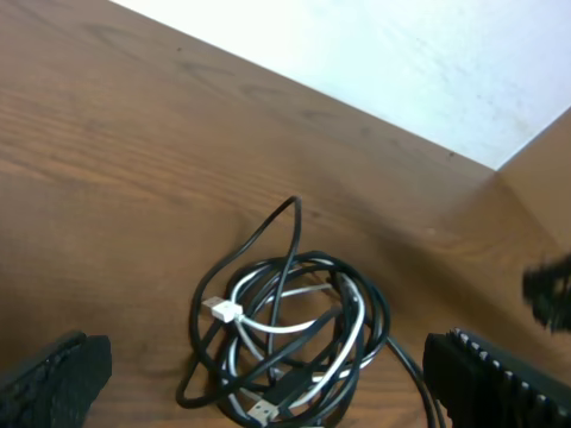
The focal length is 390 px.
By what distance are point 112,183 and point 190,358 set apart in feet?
0.484

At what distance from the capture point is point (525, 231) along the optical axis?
2.653 feet

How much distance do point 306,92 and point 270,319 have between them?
475mm

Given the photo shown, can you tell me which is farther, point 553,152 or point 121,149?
point 553,152

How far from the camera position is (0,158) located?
25.4cm

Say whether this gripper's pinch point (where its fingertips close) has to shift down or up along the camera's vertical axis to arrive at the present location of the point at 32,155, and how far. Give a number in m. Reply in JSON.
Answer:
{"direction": "up", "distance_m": 0.077}

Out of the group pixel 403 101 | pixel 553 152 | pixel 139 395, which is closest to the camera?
pixel 139 395

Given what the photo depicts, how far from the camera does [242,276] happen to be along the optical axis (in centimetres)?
29.8

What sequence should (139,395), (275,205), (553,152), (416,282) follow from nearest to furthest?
(139,395) < (275,205) < (416,282) < (553,152)

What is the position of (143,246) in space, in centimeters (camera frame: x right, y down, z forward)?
(-10.2, 2.3, 27.2)

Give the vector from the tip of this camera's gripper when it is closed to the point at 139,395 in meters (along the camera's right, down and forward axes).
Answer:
(-0.074, 0.065, 0.111)

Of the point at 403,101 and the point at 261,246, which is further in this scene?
the point at 403,101

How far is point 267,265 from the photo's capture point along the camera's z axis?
31.2cm

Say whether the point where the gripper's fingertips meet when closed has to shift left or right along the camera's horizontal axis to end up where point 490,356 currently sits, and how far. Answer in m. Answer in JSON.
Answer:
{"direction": "right", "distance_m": 0.047}

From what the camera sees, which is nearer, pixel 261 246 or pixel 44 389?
pixel 44 389

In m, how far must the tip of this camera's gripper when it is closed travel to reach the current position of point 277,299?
0.179

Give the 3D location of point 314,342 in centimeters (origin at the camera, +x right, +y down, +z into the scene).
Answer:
(2.2, 10.0, 30.1)

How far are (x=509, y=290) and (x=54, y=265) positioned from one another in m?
0.579

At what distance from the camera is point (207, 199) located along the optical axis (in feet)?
1.127

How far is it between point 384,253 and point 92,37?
0.405 m

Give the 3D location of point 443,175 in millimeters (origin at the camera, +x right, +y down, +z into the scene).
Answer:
(302, -74, 759)

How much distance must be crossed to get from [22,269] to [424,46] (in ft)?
2.305

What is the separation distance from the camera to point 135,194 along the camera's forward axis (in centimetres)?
30.0

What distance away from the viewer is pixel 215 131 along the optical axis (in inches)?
16.70

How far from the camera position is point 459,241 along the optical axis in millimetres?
588

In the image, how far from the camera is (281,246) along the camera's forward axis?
0.356 m

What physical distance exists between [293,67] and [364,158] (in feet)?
0.647
